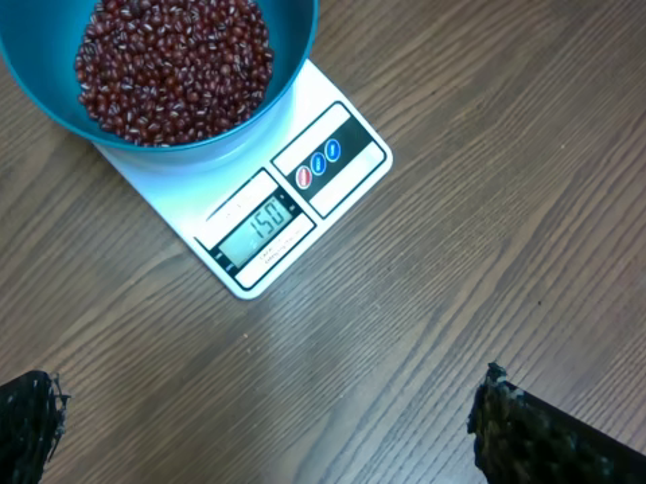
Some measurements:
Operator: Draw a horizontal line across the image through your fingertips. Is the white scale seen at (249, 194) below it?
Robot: nope
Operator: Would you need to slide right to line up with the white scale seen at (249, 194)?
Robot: nope
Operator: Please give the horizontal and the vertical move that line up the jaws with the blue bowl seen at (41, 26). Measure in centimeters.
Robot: left 13.1, up 7.5
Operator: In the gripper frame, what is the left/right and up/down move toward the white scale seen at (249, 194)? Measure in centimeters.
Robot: left 1.4, down 2.9
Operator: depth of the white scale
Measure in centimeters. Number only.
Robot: 29.8
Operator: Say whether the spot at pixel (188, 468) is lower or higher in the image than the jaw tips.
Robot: lower
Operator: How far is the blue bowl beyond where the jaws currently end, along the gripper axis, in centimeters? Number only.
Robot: 20.6
